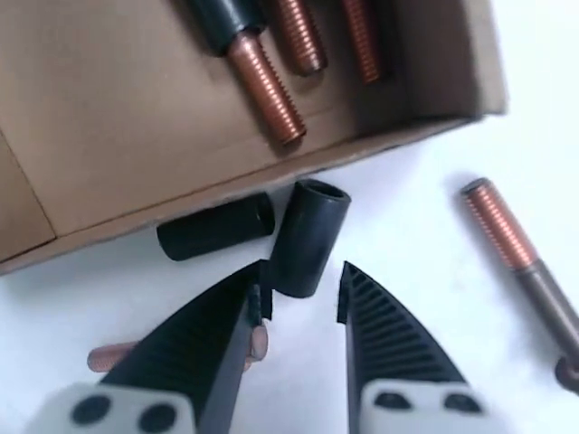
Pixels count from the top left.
Q: What is the distance between the camera and the sleeved bolt?
A: about 11.8 cm
Q: Length of the black sleeve (longest side)?
A: about 3.9 cm
Q: Please work out how wide the black sleeve is.
A: about 1.7 cm
